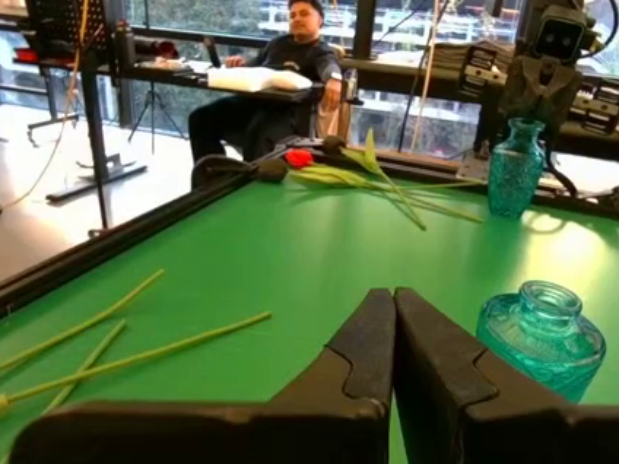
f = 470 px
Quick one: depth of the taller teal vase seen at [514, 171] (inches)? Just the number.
24.3
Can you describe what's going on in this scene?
A dark gripper reaches over a green tabletop that holds two teal glass vessels, some loose green stems and a few flowers. Behind the table, a person in dark clothes sits near large windows, and robotic equipment stands at the right.
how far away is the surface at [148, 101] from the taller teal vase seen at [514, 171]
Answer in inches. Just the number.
144.7
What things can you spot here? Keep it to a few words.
Glass vases, flowers, stems, green table, gripper, seated person, windows
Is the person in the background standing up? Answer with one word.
No
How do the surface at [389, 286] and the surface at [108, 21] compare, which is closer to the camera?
surface at [389, 286]
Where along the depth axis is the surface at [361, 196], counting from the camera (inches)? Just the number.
27.0
